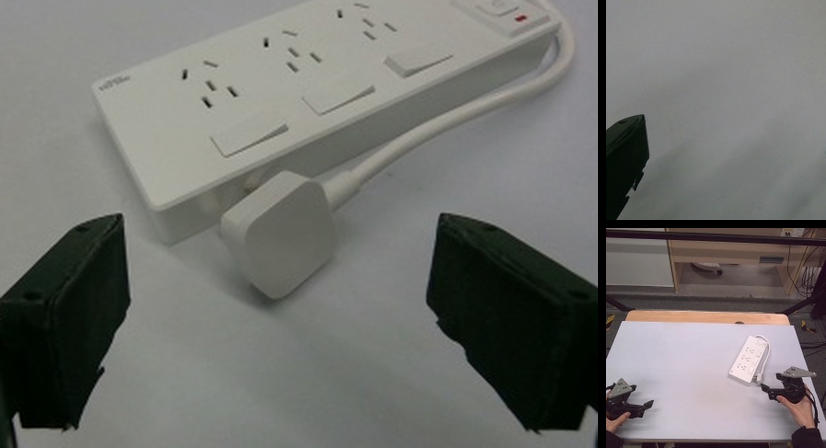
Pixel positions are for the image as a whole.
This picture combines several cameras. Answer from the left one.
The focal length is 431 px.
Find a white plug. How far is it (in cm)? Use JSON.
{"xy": [279, 234], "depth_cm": 14.4}
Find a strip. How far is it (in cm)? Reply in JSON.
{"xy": [317, 83], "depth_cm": 19.1}
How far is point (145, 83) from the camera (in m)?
0.200
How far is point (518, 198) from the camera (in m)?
0.179
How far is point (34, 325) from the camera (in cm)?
6.6
